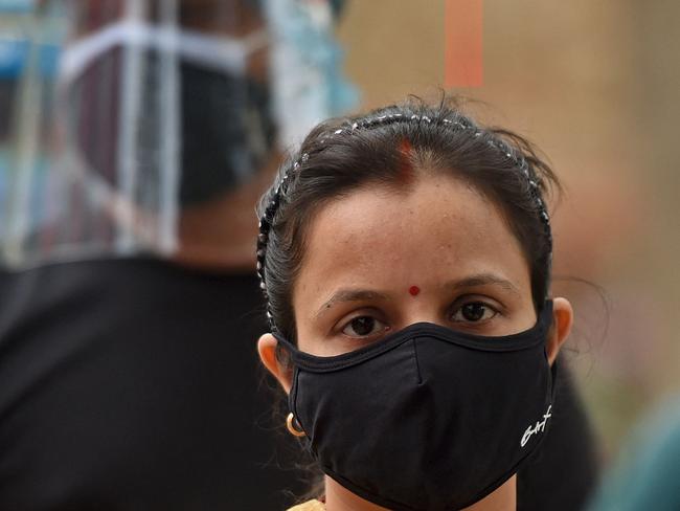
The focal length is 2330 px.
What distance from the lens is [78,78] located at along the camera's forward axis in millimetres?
7250

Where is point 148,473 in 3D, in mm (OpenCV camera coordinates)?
(-543, 617, 6594)

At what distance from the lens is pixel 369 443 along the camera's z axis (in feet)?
13.8

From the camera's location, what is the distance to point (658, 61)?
14.1m

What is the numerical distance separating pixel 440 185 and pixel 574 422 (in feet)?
7.77

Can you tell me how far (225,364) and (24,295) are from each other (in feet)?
2.07

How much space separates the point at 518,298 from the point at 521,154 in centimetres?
71

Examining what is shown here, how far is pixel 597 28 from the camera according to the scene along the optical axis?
13.6 metres

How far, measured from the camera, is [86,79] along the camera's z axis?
285 inches

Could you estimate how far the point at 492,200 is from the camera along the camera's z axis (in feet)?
15.1

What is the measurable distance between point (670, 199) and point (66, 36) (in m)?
7.07

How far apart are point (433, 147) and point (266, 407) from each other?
224 centimetres

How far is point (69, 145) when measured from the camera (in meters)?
7.24

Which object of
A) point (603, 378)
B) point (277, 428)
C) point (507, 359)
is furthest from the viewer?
point (603, 378)

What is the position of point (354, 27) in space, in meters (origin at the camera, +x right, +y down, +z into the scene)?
(0.05, -0.84, 8.57)

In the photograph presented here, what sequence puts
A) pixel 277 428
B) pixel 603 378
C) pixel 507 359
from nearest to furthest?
pixel 507 359 → pixel 277 428 → pixel 603 378

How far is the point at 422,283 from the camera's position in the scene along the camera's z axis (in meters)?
4.22

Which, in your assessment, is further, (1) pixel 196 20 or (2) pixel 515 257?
(1) pixel 196 20

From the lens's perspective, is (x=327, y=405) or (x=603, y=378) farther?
(x=603, y=378)

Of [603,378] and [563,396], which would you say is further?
[603,378]

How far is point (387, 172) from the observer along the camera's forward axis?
4.52 metres

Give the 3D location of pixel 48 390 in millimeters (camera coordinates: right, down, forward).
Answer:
(-823, 380, 6586)

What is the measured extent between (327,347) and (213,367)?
8.03 feet
